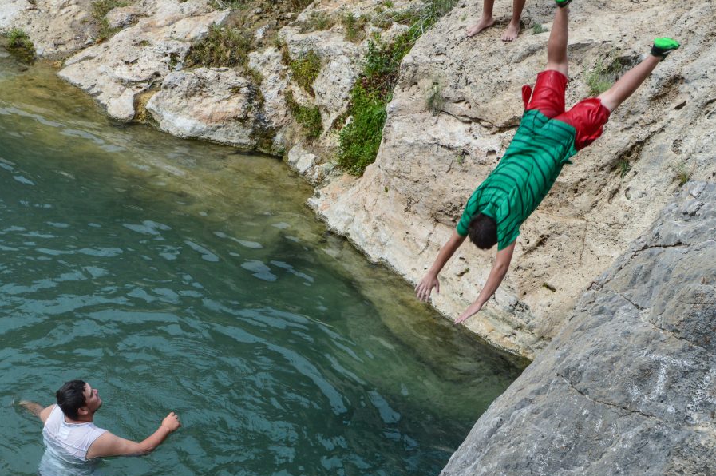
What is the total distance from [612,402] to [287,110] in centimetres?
889

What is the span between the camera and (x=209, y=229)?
9.56 metres

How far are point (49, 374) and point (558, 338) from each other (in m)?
4.82

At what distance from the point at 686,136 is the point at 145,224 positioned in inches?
269

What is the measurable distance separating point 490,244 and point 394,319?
2.94 meters

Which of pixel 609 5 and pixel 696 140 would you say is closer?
pixel 696 140

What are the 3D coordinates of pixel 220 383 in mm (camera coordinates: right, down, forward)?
(-1388, 1473, 6999)

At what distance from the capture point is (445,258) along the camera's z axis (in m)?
6.04

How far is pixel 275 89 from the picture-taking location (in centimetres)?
1249

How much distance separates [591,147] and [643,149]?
0.59 metres

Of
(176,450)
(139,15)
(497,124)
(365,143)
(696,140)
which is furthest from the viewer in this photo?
(139,15)

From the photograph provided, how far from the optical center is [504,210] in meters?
5.78

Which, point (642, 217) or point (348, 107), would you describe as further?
point (348, 107)

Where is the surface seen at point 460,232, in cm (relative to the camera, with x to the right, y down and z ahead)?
(89, -5, 601)

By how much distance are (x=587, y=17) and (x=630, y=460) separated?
6509 mm

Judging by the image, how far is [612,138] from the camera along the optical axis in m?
8.09

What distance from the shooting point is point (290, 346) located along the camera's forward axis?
7.65 metres

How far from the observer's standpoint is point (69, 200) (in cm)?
961

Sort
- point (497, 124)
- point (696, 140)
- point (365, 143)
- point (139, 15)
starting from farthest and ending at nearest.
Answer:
1. point (139, 15)
2. point (365, 143)
3. point (497, 124)
4. point (696, 140)

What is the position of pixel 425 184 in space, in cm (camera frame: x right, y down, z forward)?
(90, -72, 923)

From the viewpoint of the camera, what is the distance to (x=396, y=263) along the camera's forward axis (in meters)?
9.20

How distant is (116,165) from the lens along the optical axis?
1087 centimetres

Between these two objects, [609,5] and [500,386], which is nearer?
[500,386]
